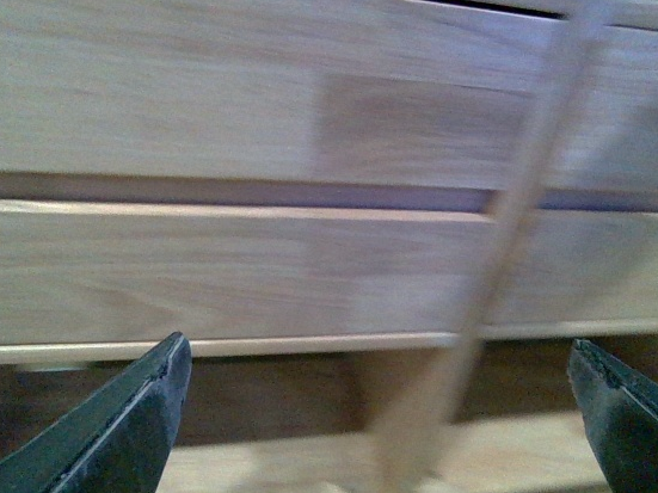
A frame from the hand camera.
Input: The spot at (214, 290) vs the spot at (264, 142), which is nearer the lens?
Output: spot at (264, 142)
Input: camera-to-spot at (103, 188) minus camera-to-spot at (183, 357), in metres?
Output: 0.238
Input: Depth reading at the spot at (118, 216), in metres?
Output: 0.340
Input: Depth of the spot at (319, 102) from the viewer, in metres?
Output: 0.317
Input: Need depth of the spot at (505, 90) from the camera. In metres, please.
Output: 0.334
